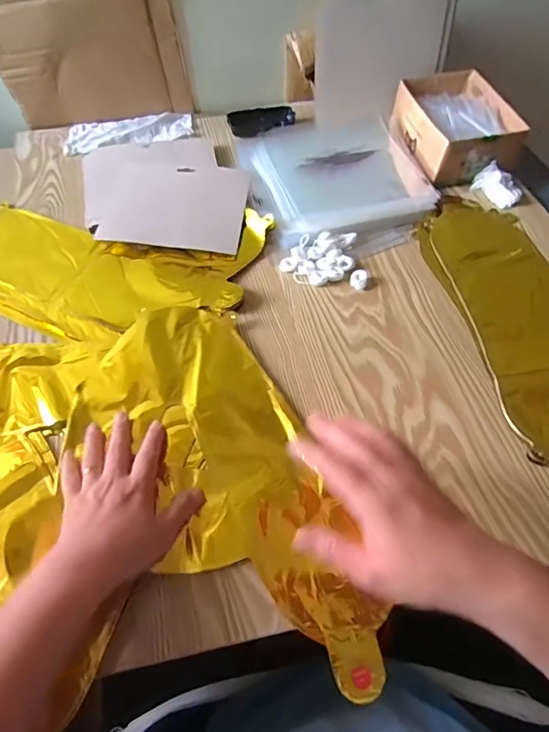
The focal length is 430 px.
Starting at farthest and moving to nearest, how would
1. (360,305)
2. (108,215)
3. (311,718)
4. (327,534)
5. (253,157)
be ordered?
(253,157), (108,215), (360,305), (311,718), (327,534)

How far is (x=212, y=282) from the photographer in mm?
545

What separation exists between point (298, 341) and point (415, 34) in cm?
57.2

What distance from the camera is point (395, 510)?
0.896ft

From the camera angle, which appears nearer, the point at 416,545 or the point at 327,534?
the point at 416,545

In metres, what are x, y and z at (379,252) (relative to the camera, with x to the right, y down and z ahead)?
(0.140, -0.152, 0.588)

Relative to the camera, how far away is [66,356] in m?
0.482

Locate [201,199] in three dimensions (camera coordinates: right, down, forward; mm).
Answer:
(-107, -241, 623)

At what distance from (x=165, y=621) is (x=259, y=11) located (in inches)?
34.32

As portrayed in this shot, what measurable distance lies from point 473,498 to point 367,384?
149mm

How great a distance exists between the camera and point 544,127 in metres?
1.073

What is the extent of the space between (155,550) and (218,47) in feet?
2.587

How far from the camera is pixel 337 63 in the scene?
27.97 inches

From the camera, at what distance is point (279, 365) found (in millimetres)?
484

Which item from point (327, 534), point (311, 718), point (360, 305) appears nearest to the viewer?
point (327, 534)

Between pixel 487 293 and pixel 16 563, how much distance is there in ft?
1.866

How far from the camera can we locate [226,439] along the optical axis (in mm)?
430

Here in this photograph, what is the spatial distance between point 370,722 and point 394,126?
0.800 meters

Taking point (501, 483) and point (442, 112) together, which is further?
point (442, 112)

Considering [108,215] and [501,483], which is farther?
[108,215]

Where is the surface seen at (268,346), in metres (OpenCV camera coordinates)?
(-0.008, -0.022, 0.497)

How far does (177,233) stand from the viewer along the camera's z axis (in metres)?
0.592

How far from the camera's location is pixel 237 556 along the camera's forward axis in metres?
0.370
